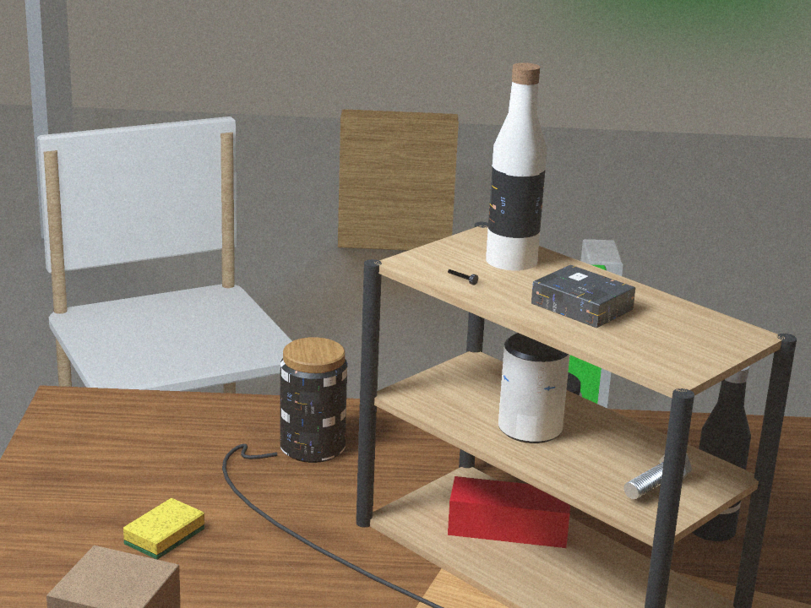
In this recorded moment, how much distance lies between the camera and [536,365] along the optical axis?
5.167ft

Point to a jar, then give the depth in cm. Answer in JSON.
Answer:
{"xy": [312, 399], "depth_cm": 187.1}

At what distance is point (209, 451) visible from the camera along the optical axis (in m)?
1.933

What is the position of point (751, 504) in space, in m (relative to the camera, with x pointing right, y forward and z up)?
(0.382, 1.580, -0.222)

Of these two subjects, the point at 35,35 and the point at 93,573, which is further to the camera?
the point at 35,35

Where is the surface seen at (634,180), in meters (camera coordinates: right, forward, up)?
(0.872, 5.434, 0.471)

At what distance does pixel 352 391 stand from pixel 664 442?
2.182 metres

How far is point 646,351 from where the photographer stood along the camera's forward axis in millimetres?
1455

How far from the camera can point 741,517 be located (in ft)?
6.023

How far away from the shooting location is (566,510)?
1720 mm

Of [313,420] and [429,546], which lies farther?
[313,420]

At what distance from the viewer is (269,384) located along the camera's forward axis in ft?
12.422

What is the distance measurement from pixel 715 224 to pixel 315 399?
11.184ft

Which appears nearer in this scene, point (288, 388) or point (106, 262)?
point (288, 388)

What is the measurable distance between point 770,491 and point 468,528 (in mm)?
373

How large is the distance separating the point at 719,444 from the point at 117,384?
1.400 meters

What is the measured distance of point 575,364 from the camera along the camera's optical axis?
2885 millimetres

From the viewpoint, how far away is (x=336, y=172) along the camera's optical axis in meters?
5.375
